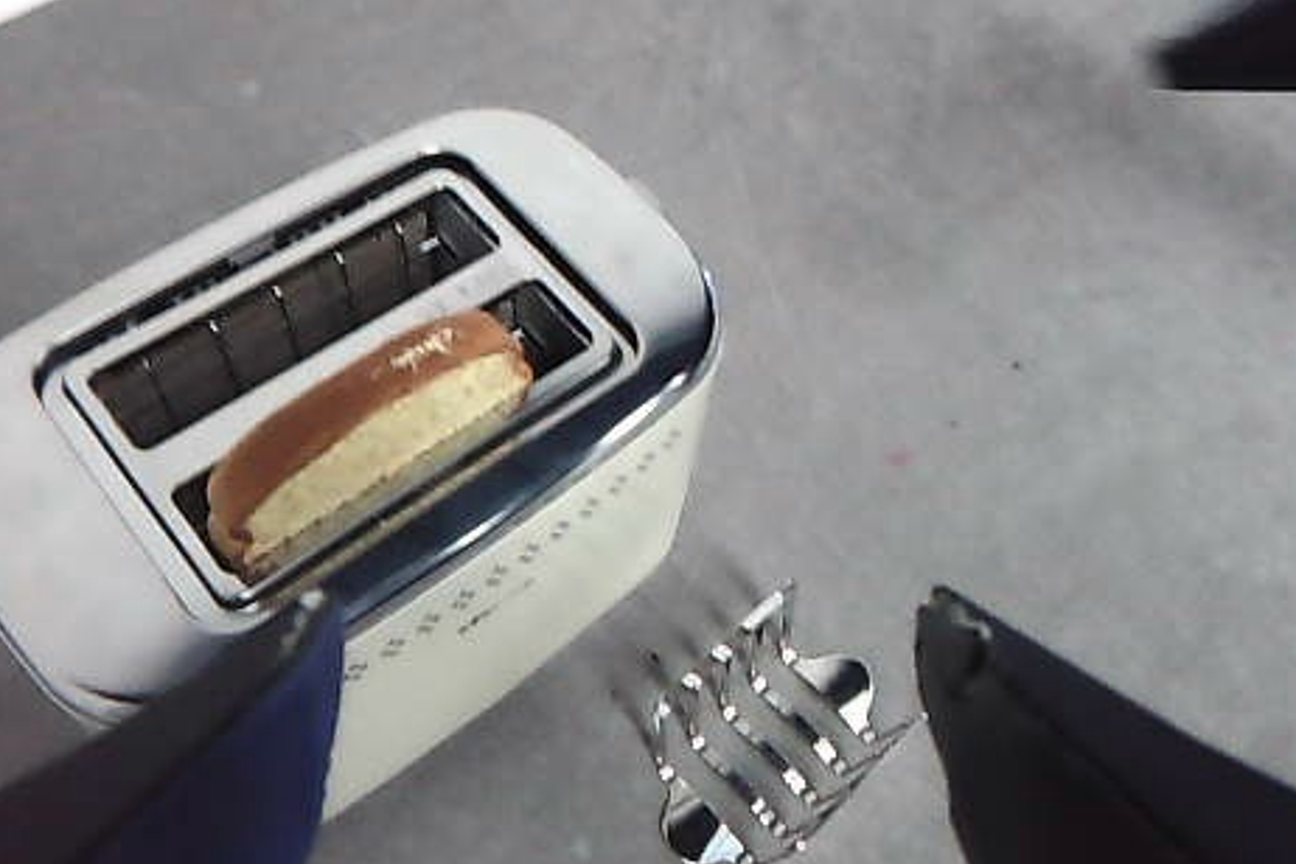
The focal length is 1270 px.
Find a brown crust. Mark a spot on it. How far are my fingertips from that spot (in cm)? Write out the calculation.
Where the fingertips would meet: pixel (634, 634), depth ≈ 13.3 cm
Brown crust: pixel (419, 354), depth ≈ 36.6 cm
Ahead = object depth - fingertip depth = 36.6 - 13.3 = 23.3 cm
Right of the fingertips ≈ -6.2 cm
Down from the fingertips ≈ -3.3 cm
Total distance = sqrt(ahead^2 + right^2 + down^2) = sqrt(23.3^2 + (-6.2)^2 + (-3.3)^2) = 24.3 cm
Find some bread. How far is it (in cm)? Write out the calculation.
Pixel: (307, 475)
Edge pixels: (212, 538), (510, 334)
Span in pixels = sqrt((510 - 212)^2 + (538 - 334)^2) = 361 px
Actual span ≈ 10.4 cm
Depth = focal length * actual span / span in pixels = 1270 * 10.4 / 361 = 36.6 cm
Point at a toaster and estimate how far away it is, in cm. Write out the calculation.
Pixel: (74, 439)
Edge pixels: (28, 670), (679, 235)
Span in pixels = sqrt((679 - 28)^2 + (670 - 235)^2) = 783 px
Actual span ≈ 25.1 cm
Depth = focal length * actual span / span in pixels = 1270 * 25.1 / 783 = 40.7 cm
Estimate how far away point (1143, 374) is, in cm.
66.2
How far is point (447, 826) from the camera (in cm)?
51.8
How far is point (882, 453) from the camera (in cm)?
62.7
